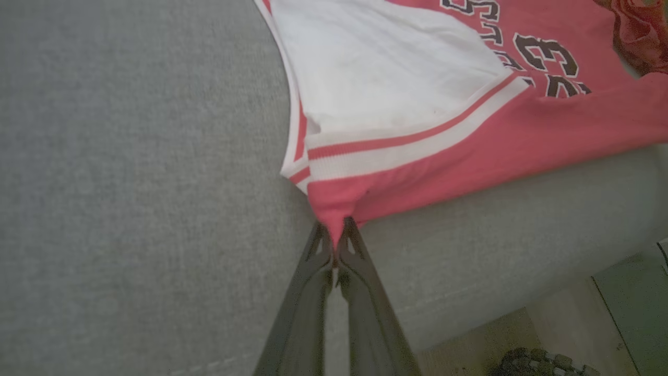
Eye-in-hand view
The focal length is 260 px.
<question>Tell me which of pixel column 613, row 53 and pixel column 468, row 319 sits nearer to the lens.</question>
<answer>Pixel column 468, row 319.</answer>
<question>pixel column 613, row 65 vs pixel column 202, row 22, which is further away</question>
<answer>Pixel column 613, row 65 is more distant.</answer>
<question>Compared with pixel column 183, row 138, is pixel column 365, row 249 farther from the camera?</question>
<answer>No.</answer>
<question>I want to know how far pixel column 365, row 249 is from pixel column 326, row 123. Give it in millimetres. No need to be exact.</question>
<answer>Best guess: 61 millimetres.</answer>
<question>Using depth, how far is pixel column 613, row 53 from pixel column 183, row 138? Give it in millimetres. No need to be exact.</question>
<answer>They're about 432 millimetres apart.</answer>
